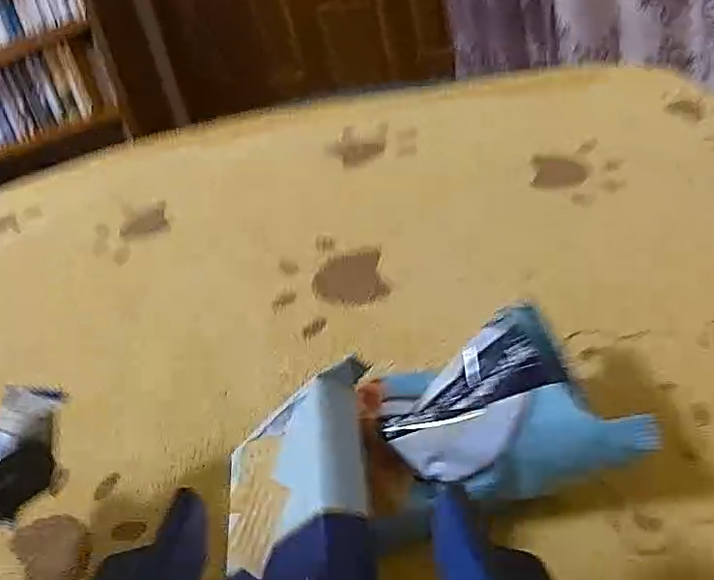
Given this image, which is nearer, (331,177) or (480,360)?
(480,360)

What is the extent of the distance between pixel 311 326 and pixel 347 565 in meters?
0.144

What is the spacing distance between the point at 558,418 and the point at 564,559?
0.048 metres

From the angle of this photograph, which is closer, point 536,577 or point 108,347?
point 536,577

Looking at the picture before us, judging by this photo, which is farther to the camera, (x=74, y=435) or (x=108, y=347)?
(x=108, y=347)

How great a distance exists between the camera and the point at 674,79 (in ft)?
1.341

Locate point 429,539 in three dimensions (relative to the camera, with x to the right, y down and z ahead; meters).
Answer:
(0.023, 0.076, 0.171)

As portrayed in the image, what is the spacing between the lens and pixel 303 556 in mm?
135

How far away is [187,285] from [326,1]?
1392mm

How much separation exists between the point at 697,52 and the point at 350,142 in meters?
0.571

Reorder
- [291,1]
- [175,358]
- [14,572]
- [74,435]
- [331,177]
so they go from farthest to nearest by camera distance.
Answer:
[291,1], [331,177], [175,358], [74,435], [14,572]

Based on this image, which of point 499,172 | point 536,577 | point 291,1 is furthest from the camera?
point 291,1

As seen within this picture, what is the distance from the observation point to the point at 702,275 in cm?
24.0

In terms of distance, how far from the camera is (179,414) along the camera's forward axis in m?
0.234

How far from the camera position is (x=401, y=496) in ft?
0.539

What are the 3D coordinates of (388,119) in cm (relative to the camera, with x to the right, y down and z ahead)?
(2.4, -12.6, 42.8)

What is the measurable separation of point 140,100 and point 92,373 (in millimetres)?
1395

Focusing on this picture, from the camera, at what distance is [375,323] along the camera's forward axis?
0.255 metres

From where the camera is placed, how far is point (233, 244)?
33.1 cm

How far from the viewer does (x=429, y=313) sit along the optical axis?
0.254 meters

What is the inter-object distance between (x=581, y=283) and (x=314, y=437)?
0.494ft

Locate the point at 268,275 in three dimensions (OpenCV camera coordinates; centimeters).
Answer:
(-4.5, -0.8, 30.0)

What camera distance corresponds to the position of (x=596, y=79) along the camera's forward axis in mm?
424
